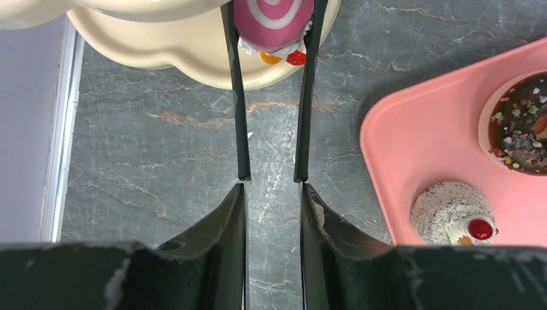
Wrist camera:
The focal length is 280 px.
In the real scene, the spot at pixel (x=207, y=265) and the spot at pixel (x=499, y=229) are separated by 247 millimeters, point to point.
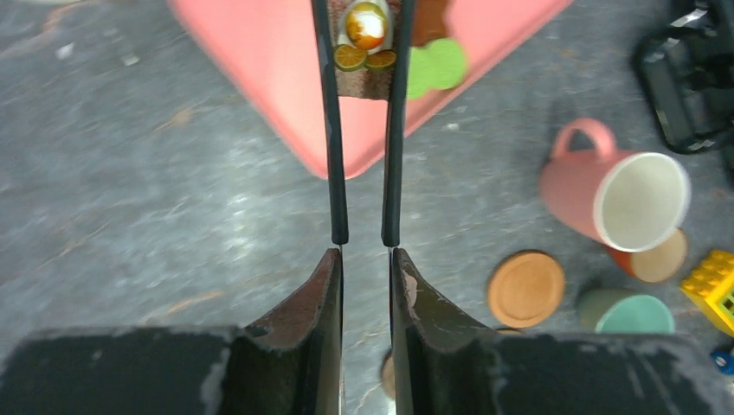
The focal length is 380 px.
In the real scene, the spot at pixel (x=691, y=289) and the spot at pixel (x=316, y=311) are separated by 536 millimeters, point to point.
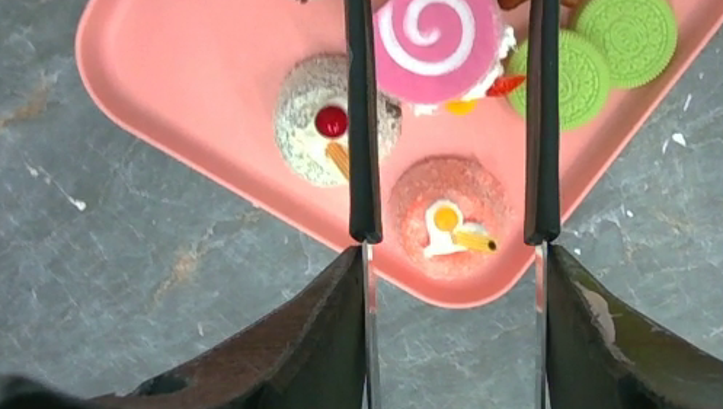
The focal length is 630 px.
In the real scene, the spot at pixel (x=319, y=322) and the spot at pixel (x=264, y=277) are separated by 235 millimeters, point to point.
